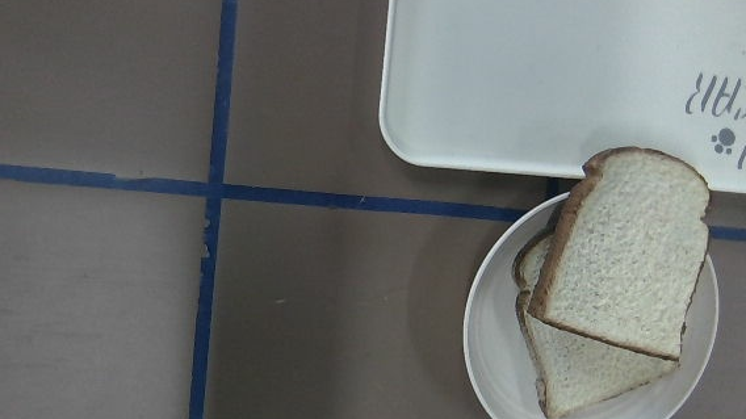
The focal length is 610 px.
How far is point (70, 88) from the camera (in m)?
0.388
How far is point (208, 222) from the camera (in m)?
0.413
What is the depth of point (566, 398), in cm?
45.1
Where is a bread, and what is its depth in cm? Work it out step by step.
Position in the image: (624, 260)
Edges: (601, 339), (659, 153)
Apparent size = √((659 − 601)² + (339 − 153)²) = 195 px
Actual size ≈ 13.3 cm
Depth = focal length × actual size / apparent size = 610 × 13.3 / 195 = 41.6 cm
